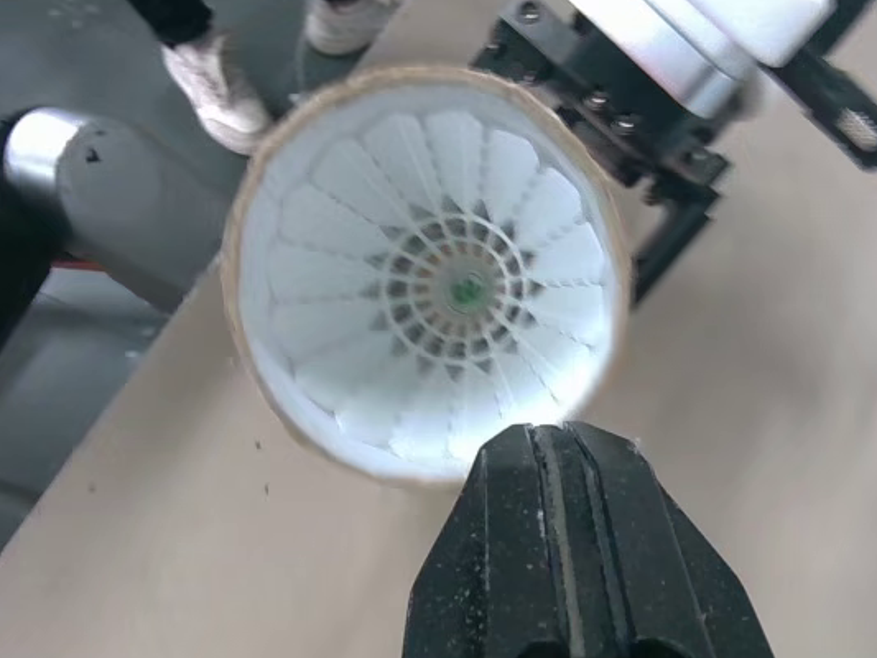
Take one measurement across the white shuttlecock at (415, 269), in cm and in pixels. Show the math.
Physical span ≈ 7.0 cm
Opposite edges: (246, 368), (595, 166)
Apparent span = √((595 − 246)² + (368 − 166)²) = 403 px
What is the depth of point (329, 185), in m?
0.118
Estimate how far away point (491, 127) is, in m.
0.114
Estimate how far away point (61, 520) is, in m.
0.209
